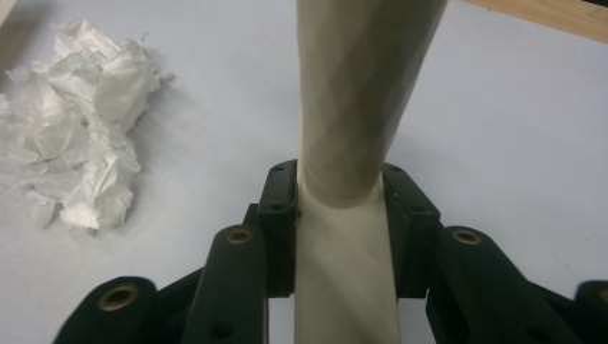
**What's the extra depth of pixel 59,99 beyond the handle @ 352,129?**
~130 mm

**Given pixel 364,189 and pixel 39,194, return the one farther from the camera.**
pixel 39,194

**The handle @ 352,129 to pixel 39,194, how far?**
~206 mm

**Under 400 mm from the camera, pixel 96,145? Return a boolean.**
true

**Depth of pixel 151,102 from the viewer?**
~232 mm

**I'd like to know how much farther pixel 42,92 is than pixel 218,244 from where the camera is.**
~124 mm

